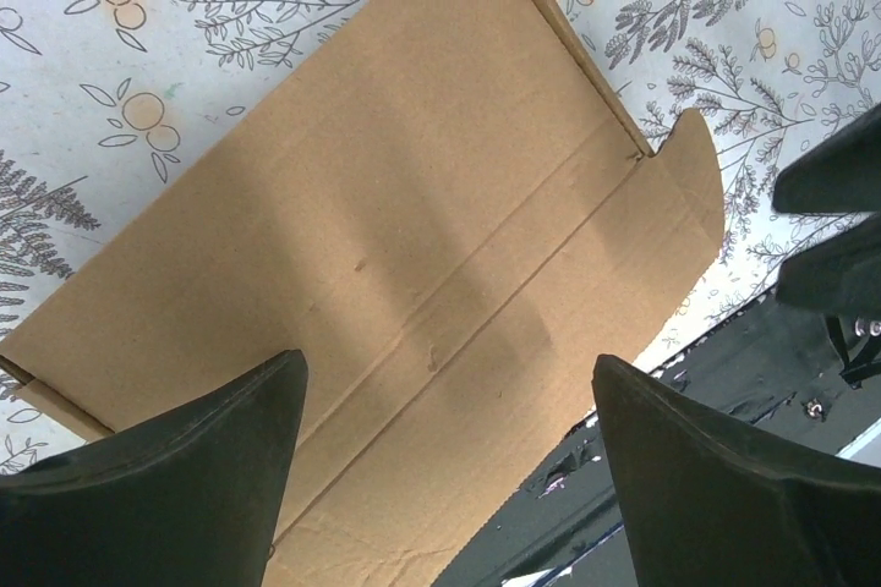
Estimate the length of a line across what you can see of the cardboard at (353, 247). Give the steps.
Actual span: about 13.7 cm
Endpoints: (229, 135), (561, 436)
Span in pixels = sqrt((561 - 229)^2 + (436 - 135)^2) = 448 px
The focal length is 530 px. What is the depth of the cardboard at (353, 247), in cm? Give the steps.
Distance from the camera = focal length * actual span / span in pixels = 530 * 13.7 / 448 = 16.2 cm
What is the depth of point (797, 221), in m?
0.272
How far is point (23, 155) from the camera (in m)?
0.164
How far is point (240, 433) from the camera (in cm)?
10.4
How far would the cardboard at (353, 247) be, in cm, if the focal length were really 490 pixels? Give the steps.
Distance from the camera = focal length * actual span / span in pixels = 490 * 13.7 / 448 = 15.0 cm
